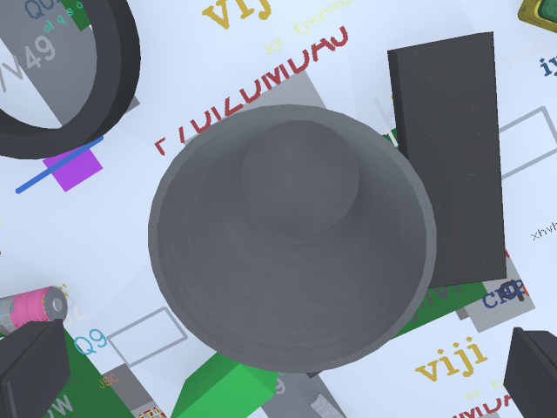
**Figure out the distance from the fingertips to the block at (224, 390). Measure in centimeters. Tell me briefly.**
From the fingertips, the distance to the block at (224, 390) comes to 14cm.

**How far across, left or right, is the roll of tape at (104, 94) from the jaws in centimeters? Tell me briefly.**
Taken left-right from the claw, the roll of tape at (104, 94) is located 8cm left.

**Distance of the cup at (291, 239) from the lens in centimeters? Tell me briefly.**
The range from the camera to the cup at (291, 239) is 24cm.

